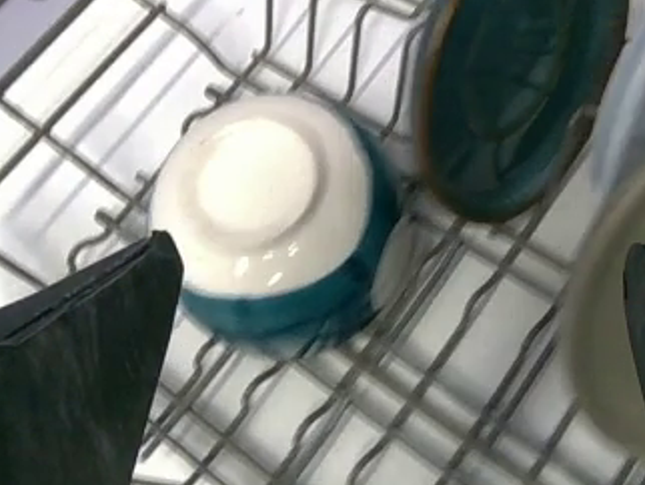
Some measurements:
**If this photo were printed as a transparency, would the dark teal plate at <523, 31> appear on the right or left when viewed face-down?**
left

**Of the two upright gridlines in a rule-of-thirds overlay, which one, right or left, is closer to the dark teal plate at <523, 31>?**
right

